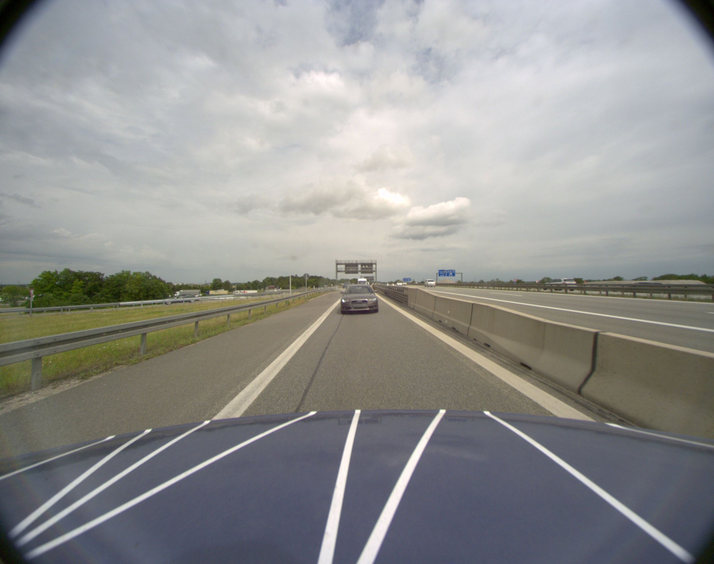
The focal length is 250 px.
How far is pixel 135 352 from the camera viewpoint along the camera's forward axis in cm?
662

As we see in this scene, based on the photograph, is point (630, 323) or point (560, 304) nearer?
point (630, 323)

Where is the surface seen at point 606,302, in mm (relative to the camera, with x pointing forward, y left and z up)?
(15281, -15137, -1056)

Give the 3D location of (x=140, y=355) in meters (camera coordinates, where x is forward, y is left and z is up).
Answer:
(6.52, 5.68, -1.84)

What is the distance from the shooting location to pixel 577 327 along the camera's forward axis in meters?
8.08

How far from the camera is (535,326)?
849 cm

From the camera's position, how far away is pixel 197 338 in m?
8.21

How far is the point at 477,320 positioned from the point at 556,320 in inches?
223

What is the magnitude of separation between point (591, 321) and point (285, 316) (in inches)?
525

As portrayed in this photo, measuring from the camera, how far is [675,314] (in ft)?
33.1

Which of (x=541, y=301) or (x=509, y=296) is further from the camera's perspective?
(x=509, y=296)

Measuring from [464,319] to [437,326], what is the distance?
192 centimetres

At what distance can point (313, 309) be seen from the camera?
16.7 meters

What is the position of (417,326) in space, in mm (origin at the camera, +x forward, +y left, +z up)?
(9107, -2153, -1515)

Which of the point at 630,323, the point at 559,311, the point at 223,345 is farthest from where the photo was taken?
the point at 559,311

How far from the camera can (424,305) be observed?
11729 mm

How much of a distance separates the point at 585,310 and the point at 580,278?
27878 mm

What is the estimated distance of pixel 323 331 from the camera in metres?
8.85

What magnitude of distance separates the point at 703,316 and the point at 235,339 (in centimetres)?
1702

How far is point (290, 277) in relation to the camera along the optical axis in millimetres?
25669

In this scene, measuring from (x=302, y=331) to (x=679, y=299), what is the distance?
24.2 metres

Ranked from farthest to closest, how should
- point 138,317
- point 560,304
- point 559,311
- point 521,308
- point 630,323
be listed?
point 138,317 > point 560,304 > point 521,308 > point 559,311 > point 630,323
